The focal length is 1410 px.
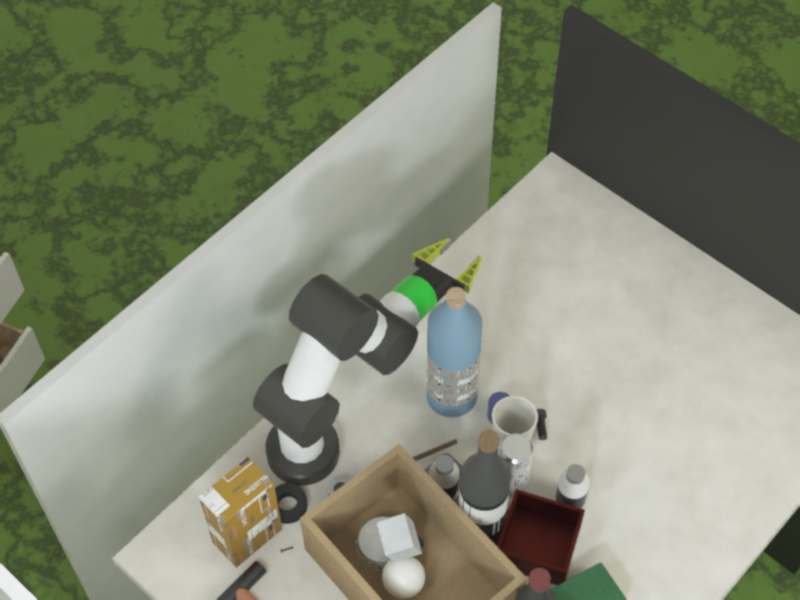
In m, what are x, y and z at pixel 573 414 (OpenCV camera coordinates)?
(0.297, 0.196, 2.403)

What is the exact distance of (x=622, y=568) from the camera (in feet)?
7.376

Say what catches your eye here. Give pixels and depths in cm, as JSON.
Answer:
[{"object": "cup", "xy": [514, 417], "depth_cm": 234.1}, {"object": "bin", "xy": [540, 534], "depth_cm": 227.7}]

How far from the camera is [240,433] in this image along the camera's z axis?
2.762 meters

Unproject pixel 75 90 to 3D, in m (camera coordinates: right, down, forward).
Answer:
(-0.912, -0.589, 3.951)

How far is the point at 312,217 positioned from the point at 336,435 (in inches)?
15.57

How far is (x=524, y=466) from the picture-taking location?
2.224m

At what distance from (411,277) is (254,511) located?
469 millimetres

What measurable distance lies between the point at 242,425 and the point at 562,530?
2.458 feet

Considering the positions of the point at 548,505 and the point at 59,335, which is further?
the point at 59,335

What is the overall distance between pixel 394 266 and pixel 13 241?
50.22 inches

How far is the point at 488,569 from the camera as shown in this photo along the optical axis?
7.207 ft

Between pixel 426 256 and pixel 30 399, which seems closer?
pixel 30 399

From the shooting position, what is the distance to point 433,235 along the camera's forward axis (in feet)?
9.620

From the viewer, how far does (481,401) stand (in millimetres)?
2419

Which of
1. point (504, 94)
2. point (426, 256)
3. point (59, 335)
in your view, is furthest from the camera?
point (504, 94)

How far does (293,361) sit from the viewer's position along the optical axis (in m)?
2.174

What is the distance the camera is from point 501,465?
2102 millimetres
